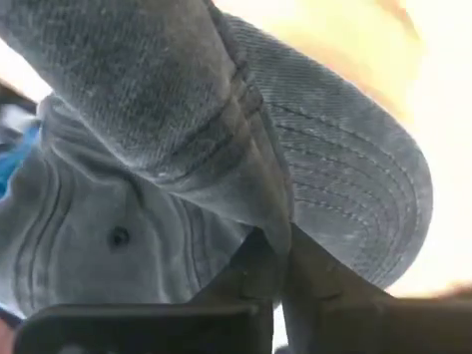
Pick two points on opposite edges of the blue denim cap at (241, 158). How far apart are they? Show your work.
Physical span ~ 16.7 cm
Opposite edges: (27, 158), (423, 158)
Apparent span = 423 - 27 = 396 px
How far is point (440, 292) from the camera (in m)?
0.256
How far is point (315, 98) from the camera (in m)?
0.113
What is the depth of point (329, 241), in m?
0.134
